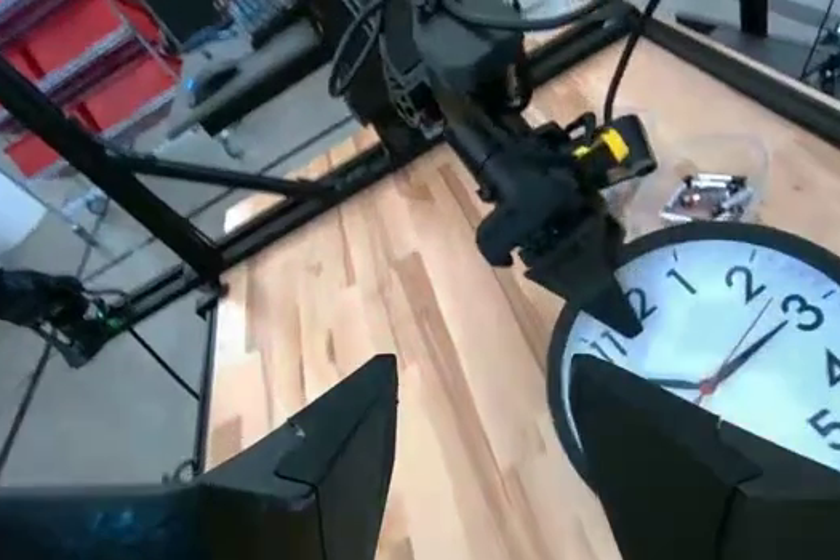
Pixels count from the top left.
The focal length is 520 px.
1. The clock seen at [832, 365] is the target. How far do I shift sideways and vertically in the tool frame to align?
Shift 0.192 m to the right and 0.074 m down.
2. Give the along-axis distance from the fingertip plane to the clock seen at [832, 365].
Around 0.138 m forward.
